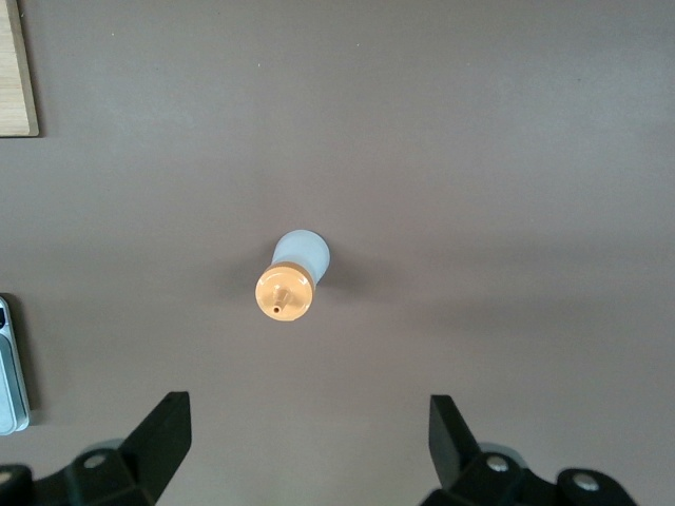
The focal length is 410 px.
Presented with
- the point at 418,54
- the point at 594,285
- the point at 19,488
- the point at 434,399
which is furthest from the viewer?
the point at 594,285

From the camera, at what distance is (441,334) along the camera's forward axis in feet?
1.793

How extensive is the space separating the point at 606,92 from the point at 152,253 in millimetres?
594

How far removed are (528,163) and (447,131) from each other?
0.354 ft

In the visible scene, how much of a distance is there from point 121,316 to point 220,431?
0.709ft

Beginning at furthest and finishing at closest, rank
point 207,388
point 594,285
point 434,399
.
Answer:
point 207,388 → point 594,285 → point 434,399

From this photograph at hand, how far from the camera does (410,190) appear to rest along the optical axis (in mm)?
506

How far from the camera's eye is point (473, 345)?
1.801ft

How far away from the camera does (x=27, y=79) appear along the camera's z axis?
485 millimetres

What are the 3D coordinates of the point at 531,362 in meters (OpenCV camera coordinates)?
(0.260, 0.146, 0.552)

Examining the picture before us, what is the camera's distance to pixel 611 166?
1.618ft

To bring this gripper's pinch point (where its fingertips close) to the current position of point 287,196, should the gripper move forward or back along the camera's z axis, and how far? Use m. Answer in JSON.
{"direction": "forward", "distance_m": 0.348}

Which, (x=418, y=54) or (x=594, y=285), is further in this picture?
(x=594, y=285)

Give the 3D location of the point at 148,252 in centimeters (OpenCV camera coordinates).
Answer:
(-25.2, -0.3, 53.4)

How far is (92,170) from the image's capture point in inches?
20.18

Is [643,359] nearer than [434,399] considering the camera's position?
No

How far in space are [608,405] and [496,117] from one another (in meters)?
0.426

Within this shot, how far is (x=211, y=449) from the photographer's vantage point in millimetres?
597

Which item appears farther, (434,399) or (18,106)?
(18,106)

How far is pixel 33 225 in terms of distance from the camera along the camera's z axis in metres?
0.530

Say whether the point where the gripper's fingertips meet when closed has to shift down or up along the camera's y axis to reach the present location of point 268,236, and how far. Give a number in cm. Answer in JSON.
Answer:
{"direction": "up", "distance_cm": 8.3}

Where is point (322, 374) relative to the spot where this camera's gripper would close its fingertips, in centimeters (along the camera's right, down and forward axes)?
(-1.4, 10.6, 40.1)

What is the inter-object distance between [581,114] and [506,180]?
114mm

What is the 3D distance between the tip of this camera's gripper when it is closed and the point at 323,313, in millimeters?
381

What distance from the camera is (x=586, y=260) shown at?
20.46 inches

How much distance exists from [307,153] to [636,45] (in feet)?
1.307

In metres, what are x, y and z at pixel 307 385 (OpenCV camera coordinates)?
(-0.046, 0.182, 0.569)
